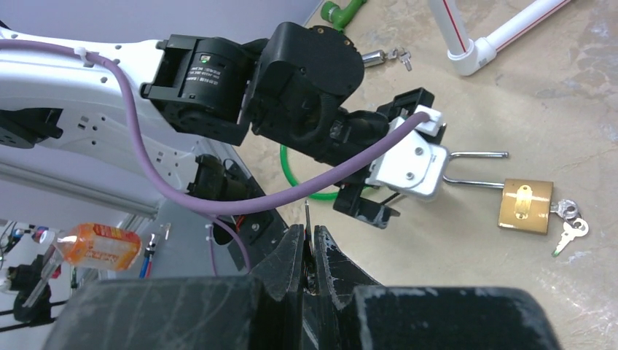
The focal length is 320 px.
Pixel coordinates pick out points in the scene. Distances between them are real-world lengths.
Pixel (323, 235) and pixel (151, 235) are 79.1 cm apart.
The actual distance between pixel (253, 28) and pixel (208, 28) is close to 10.6 cm.
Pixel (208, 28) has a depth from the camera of 70.1 cm.
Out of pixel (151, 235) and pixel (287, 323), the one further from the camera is pixel (151, 235).
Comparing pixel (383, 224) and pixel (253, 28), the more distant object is pixel (253, 28).
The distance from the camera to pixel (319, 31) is 22.3 cm.
